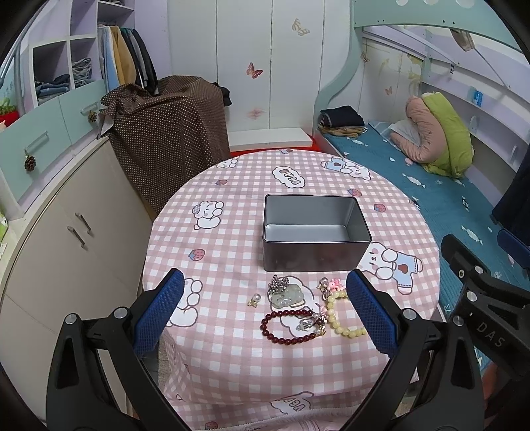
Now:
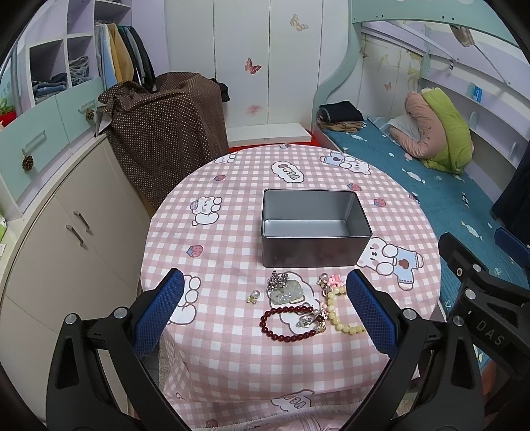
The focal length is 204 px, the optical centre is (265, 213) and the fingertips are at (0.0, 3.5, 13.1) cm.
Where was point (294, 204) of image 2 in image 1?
[296, 209]
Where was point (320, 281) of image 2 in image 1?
[320, 286]
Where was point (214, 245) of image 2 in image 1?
[216, 249]
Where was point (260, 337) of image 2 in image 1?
[261, 340]
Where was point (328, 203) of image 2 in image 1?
[328, 208]
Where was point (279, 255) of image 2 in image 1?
[280, 260]
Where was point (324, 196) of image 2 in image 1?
[325, 201]
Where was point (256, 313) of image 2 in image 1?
[256, 316]
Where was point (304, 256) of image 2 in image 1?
[305, 260]
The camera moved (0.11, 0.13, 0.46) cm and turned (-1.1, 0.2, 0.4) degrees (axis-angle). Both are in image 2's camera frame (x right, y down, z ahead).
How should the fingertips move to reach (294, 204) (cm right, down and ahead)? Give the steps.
In image 1: (296, 209)
Lens distortion: small
Without the rotation = (296, 209) rotated by (1.1, -0.2, -0.4) degrees = (295, 205)
Shift in x = 295 − 294 = 1 px, too small to triangulate
Depth ≈ 32.3 cm
Right of the camera = (x − centre x) × depth / focal length = (294 − 265) × 32.3 / 204 = 4.6 cm
Down from the camera = (y − centre y) × depth / focal length = (204 − 213) × 32.3 / 204 = -1.4 cm
From the fingertips = (right, down, depth) − fingertips = (4.6, -1.4, 32.3) − (0.0, 3.5, 13.1) = (4.6, -4.9, 19.2) cm
Would closing now pinch that exact spot? no
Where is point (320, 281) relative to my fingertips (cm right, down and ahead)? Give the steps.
In image 1: (320, 286)
Lens distortion: small
Without the rotation = (320, 286) rotated by (1.1, -0.2, -0.4) degrees = (319, 281)
Shift in x = 319 − 320 = -1 px, too small to triangulate
Depth ≈ 26.3 cm
Right of the camera ≈ 7.7 cm
Down from the camera ≈ 9.5 cm
From the fingertips = (right, down, depth) − fingertips = (7.7, 9.5, 26.3) − (0.0, 3.5, 13.1) = (7.7, 6.0, 13.2) cm
Would closing now pinch that exact spot? no
